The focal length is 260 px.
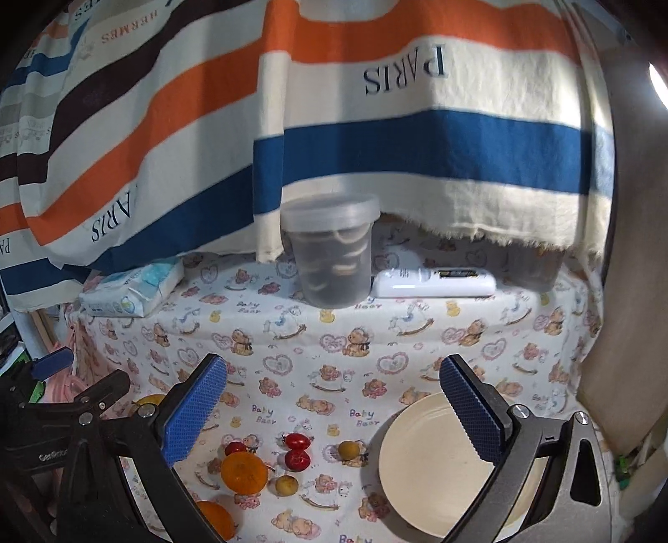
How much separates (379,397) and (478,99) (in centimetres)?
34.0

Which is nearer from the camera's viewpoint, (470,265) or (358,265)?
(358,265)

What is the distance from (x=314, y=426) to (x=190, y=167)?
33.8 cm

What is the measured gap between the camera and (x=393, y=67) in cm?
19.8

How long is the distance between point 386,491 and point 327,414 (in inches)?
5.47

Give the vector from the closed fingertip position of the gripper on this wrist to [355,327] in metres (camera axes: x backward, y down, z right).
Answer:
(-0.130, 0.011, 0.021)

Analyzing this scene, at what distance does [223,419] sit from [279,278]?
216mm

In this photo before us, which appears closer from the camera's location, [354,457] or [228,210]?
[354,457]

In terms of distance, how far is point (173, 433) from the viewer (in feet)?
0.184

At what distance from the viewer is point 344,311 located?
0.262 metres

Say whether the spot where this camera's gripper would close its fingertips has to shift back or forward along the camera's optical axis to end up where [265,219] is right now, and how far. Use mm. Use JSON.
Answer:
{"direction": "forward", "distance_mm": 82}

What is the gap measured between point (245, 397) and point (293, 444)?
0.337ft

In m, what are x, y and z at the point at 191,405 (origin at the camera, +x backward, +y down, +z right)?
(-0.071, 0.043, -0.049)

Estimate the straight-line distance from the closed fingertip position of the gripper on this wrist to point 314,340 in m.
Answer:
0.143

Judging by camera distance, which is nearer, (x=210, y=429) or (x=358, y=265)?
(x=358, y=265)

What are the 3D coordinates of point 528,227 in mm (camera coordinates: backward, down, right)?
(-177, -49, 173)

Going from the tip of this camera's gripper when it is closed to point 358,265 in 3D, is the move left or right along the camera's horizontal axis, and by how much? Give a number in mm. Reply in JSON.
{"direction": "right", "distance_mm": 23}

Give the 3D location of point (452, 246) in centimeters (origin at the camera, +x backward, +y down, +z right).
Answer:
(-34.2, -5.1, 17.2)

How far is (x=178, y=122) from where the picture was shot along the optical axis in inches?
7.70

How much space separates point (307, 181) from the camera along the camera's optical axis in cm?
28.2

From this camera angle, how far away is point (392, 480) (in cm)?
19.3

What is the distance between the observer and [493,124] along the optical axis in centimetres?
15.6

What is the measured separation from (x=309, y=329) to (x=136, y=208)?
265mm

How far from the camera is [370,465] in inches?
8.86

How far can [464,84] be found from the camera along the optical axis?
0.149 metres
